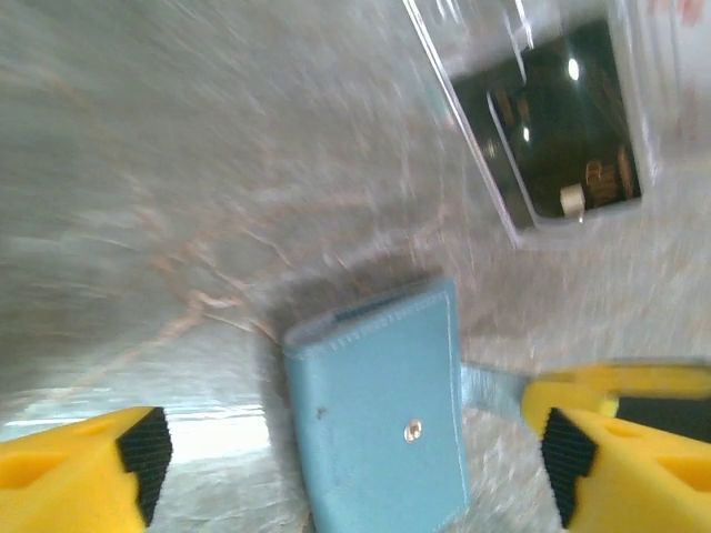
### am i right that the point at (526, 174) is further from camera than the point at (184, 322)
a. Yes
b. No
a. Yes

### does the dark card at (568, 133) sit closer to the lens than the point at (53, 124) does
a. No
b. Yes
a. No

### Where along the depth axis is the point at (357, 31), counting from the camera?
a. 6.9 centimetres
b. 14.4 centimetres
b. 14.4 centimetres

